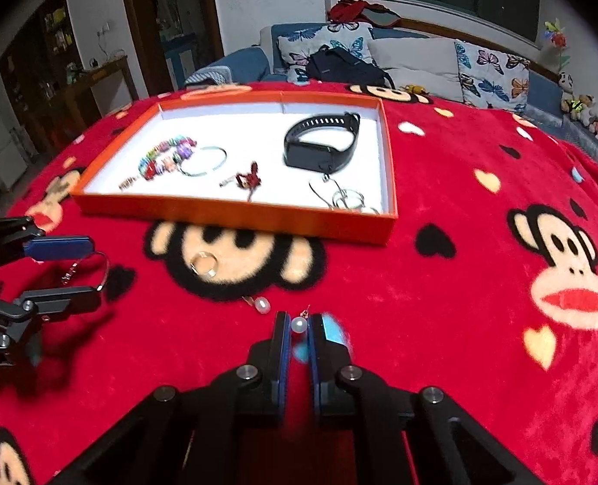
### Seen from the camera, which is farther off, the orange tray at [235, 213] or the pearl earring at [298, 323]?
Probably the orange tray.

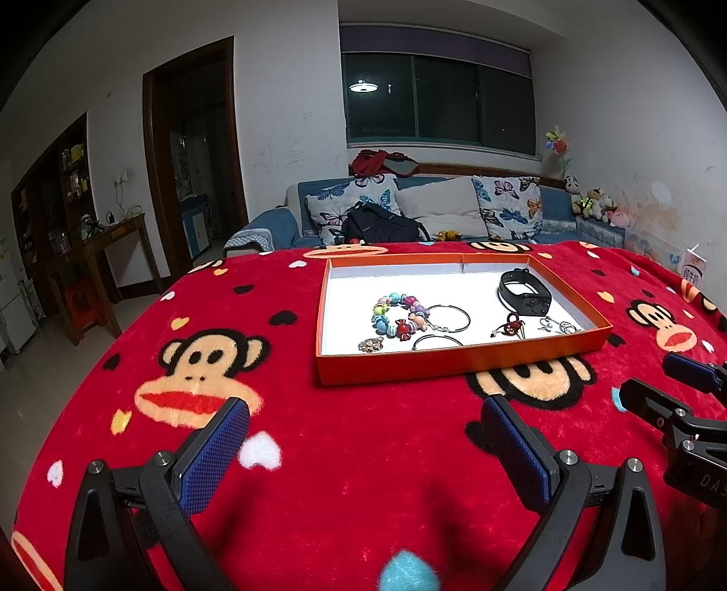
### Seen from the camera, which is farther off, the orange tray at [455, 359] or the red blanket at [364, 478]?
Probably the orange tray.

